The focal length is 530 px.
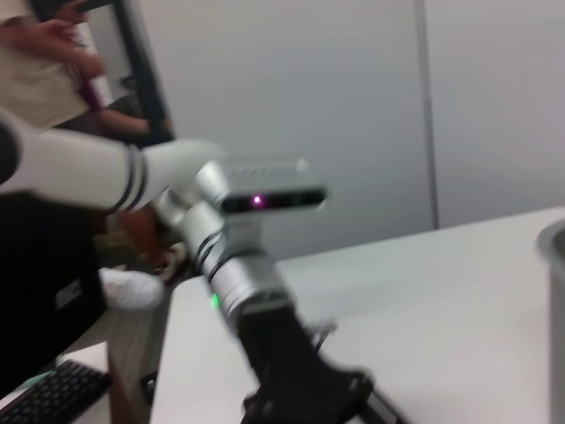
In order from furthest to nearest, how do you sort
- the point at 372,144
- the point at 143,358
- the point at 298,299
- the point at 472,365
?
the point at 143,358
the point at 372,144
the point at 298,299
the point at 472,365

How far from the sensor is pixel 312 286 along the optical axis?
0.707 meters

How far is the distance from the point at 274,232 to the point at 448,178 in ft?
0.981

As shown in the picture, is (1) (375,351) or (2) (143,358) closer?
(1) (375,351)

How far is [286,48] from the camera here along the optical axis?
2.535ft

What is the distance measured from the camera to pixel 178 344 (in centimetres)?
65.3

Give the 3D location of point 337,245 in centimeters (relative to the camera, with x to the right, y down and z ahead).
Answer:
(8.6, 5.2, 92.6)

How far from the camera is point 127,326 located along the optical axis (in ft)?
6.592

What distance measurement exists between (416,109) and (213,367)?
0.477m

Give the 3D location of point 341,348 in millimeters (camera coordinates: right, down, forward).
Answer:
(59, 147, 590)

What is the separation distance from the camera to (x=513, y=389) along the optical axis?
49.6 cm

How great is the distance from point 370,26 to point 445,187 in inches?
11.18

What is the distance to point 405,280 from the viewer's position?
2.232 ft

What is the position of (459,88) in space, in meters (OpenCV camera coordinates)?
(0.251, -0.185, 0.788)

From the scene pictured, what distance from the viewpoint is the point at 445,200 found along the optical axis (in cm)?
87.9

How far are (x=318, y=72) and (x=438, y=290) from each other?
358 mm

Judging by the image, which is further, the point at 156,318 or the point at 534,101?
the point at 156,318

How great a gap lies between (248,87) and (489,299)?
1.466ft

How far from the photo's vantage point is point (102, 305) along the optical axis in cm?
95.6

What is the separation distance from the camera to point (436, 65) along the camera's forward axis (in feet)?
2.545

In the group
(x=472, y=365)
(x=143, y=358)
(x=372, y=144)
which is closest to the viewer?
(x=472, y=365)

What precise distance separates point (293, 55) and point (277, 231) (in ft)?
0.971
